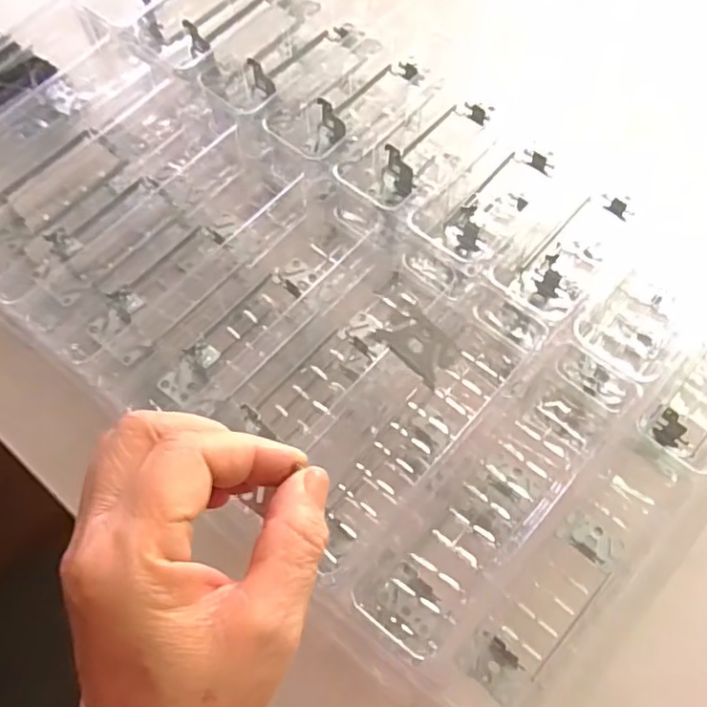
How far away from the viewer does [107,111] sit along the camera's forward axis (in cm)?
41.5

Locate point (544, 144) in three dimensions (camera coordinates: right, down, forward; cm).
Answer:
(11.4, -12.0, 39.8)

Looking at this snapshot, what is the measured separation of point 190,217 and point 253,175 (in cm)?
4.7

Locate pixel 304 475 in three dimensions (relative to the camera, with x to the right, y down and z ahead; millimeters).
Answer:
(-19, 47, 228)

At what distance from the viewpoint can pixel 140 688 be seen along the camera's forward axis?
17.8 centimetres

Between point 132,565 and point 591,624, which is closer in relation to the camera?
point 132,565

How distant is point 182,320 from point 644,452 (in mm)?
262

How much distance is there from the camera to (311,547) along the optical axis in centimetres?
21.1

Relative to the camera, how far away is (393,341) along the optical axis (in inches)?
10.08

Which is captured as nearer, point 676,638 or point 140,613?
point 140,613

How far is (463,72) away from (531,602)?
1.080ft

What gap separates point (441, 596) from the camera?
0.298 metres

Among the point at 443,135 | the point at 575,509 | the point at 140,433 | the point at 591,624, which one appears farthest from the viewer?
the point at 443,135

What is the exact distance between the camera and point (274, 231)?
373mm

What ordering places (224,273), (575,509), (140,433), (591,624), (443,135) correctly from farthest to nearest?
1. (443,135)
2. (224,273)
3. (575,509)
4. (591,624)
5. (140,433)

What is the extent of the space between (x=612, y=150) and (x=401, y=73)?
0.140 meters

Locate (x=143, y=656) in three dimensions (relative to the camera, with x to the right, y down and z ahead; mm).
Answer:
(-64, 92, 177)

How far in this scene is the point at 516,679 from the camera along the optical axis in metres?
0.280

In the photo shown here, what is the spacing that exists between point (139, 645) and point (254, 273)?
0.225 metres

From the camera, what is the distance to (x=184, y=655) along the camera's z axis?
7.15 inches

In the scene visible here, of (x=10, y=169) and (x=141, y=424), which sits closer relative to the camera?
(x=141, y=424)

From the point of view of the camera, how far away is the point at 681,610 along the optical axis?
323 mm

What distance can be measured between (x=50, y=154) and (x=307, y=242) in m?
0.164
